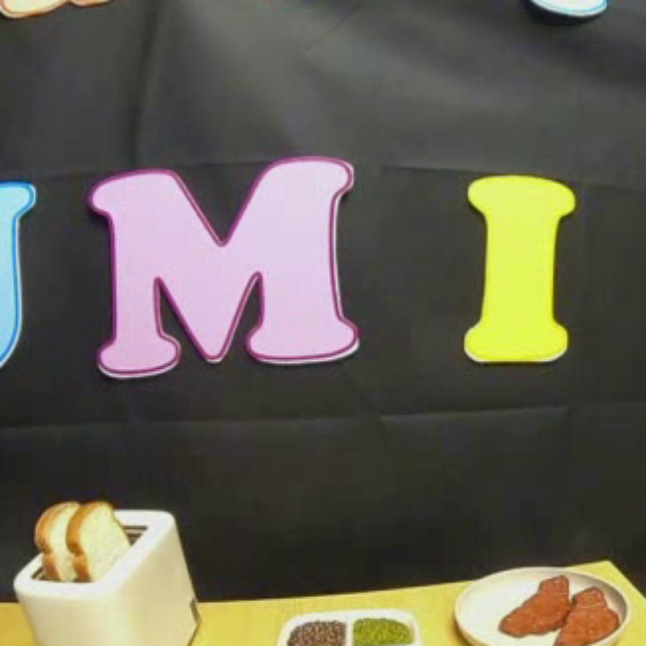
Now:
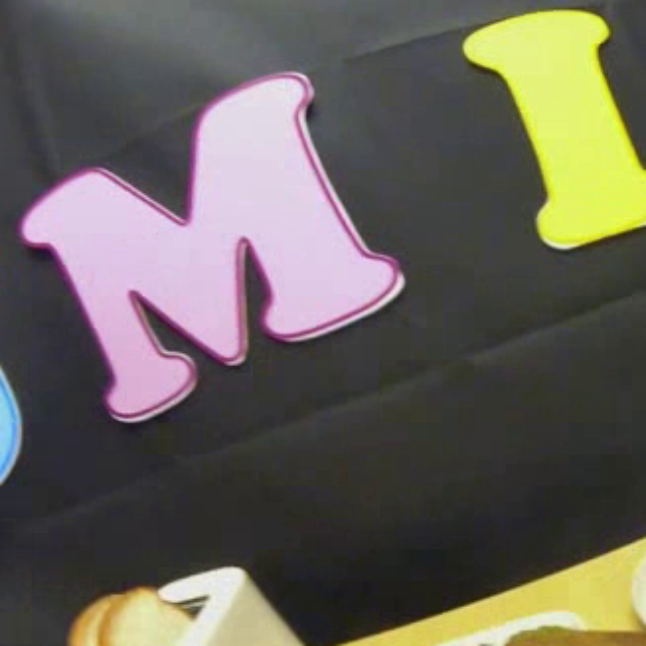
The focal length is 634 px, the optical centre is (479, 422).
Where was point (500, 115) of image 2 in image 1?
[472, 246]
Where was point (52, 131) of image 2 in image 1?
[150, 125]
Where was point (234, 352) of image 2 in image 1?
[215, 353]
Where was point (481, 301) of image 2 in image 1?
[405, 378]
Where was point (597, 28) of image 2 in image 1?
[567, 202]
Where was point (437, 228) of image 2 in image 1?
[396, 315]
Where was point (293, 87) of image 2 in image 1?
[340, 174]
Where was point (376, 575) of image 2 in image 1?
[238, 565]
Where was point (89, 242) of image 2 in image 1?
[141, 227]
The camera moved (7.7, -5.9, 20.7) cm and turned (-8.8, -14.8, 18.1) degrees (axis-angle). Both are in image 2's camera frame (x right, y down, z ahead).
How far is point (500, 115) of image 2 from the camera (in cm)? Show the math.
Same point in image 1: (472, 246)
Lens distortion: too large to triangulate
Depth by eye: about 60.0 cm
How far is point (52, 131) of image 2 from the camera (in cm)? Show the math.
Same point in image 1: (150, 125)
Lens distortion: too large to triangulate
Depth by eye: about 51.3 cm
